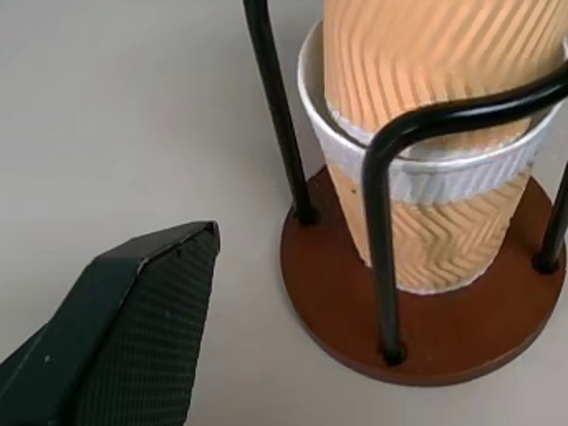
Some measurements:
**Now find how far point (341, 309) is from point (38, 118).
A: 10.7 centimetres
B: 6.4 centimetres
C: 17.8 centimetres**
C

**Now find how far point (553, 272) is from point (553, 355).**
2.9 centimetres.

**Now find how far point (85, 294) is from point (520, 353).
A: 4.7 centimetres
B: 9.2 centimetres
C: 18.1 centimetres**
C

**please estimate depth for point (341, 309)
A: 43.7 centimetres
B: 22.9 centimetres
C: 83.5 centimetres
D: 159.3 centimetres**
B

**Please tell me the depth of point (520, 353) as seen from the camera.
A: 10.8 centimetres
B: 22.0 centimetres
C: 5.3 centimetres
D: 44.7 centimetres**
B

